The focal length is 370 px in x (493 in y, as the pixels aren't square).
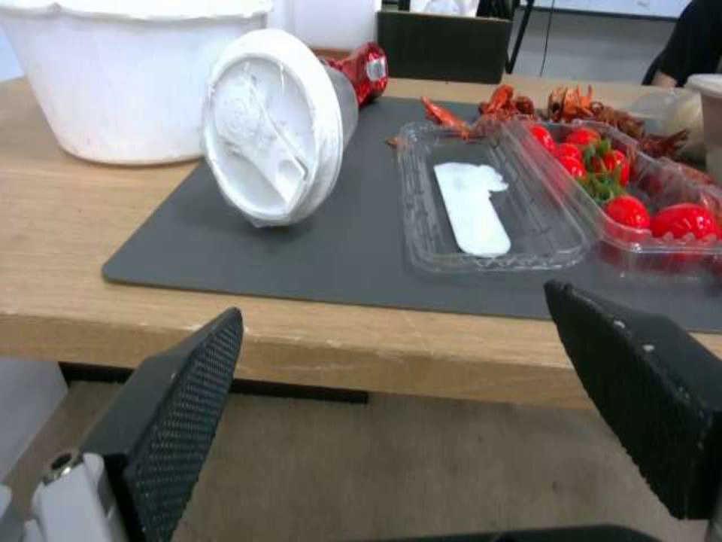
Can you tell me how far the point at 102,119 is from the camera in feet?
0.953

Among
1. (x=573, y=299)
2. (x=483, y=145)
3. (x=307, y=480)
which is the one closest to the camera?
(x=573, y=299)

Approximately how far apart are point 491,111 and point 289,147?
260 mm

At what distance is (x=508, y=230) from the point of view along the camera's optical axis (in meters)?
0.240

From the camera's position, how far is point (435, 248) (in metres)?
0.230

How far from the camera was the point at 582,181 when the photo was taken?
268mm

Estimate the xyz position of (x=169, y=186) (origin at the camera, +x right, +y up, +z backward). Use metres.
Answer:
(-0.156, 0.054, -0.298)

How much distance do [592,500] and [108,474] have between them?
3.758 feet

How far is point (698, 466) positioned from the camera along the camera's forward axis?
0.065m

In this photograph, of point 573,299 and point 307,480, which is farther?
point 307,480

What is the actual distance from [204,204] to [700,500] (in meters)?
0.282

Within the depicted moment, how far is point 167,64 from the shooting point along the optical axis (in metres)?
0.276

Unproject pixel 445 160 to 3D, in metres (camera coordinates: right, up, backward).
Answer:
(0.078, 0.077, -0.327)

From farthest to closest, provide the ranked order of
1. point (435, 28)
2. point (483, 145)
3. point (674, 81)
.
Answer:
point (674, 81) → point (435, 28) → point (483, 145)

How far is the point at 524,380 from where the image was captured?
0.176m

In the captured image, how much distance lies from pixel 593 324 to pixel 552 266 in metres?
0.127

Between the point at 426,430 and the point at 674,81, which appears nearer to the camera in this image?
the point at 426,430

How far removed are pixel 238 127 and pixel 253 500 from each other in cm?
85.0

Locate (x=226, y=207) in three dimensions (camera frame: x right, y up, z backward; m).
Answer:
(-0.098, 0.037, -0.270)

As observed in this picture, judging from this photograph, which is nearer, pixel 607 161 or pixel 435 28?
pixel 607 161

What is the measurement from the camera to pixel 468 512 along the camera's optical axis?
0.892m

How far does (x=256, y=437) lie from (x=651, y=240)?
98.6 cm

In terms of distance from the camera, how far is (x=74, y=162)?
32.4 cm
